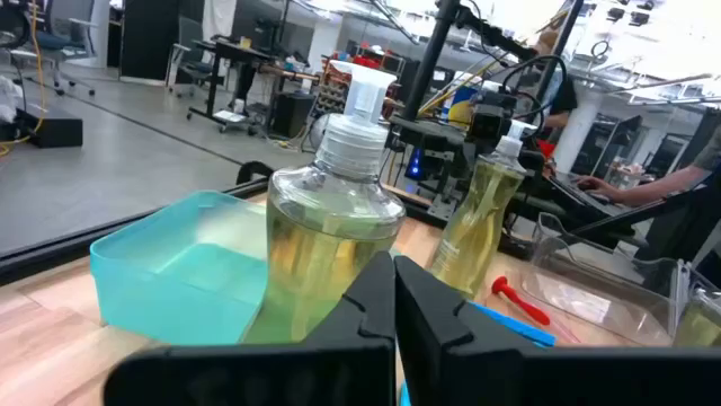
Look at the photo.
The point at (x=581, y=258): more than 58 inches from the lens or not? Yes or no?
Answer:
No.
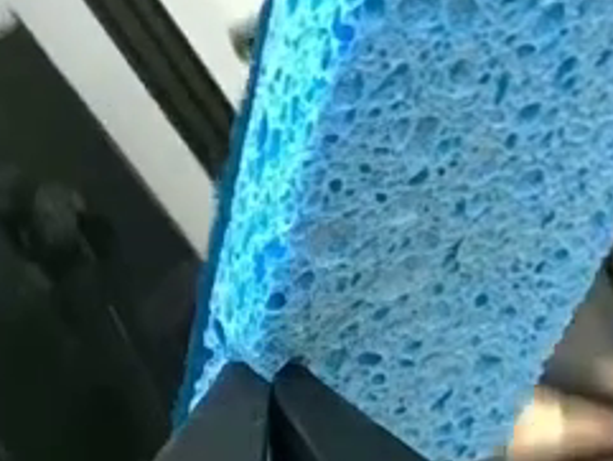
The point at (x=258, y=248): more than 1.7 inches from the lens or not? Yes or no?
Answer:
Yes.
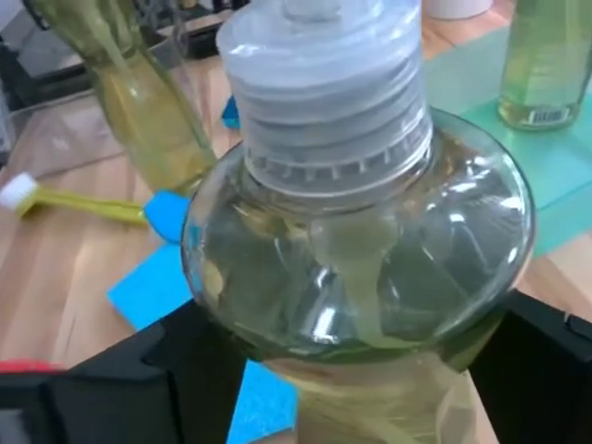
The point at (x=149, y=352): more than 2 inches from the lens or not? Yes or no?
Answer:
Yes.
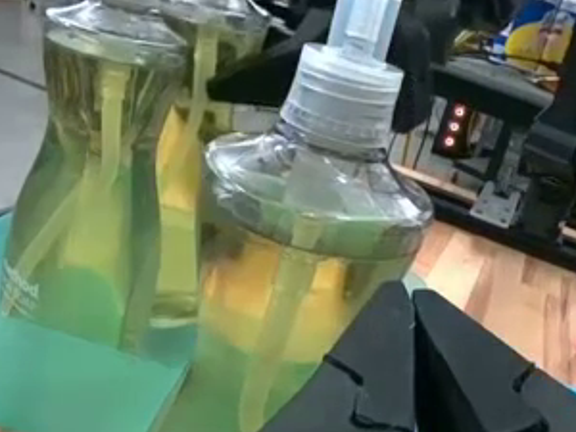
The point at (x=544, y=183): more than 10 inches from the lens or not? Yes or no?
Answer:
Yes.
